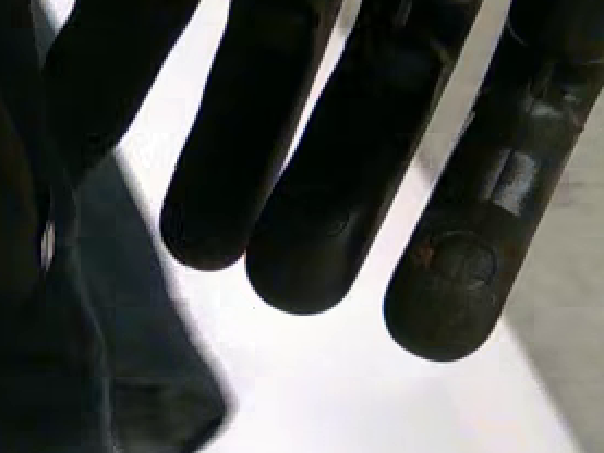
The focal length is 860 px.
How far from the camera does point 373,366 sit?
1.392 ft

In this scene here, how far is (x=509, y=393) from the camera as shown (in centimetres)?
56.7

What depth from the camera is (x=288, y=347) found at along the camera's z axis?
368 mm

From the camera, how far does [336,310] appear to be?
42.3 centimetres

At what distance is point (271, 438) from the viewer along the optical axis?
0.321m

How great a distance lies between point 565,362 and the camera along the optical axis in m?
0.632

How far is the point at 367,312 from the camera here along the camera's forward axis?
0.450m

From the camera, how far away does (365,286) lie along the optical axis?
0.467 meters

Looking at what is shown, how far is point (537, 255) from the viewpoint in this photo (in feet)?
2.095
